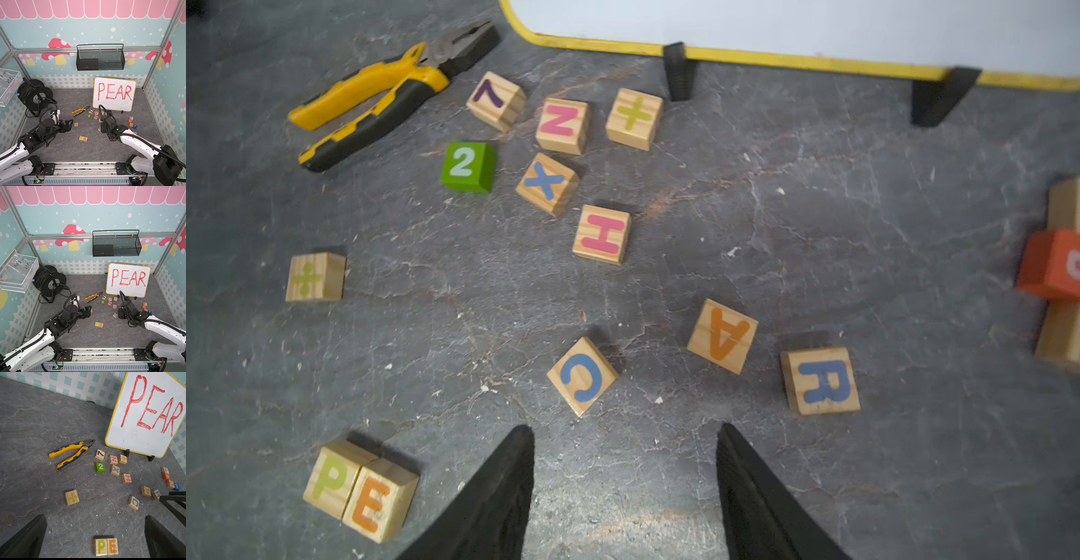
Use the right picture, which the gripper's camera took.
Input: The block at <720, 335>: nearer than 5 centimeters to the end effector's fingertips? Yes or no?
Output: no
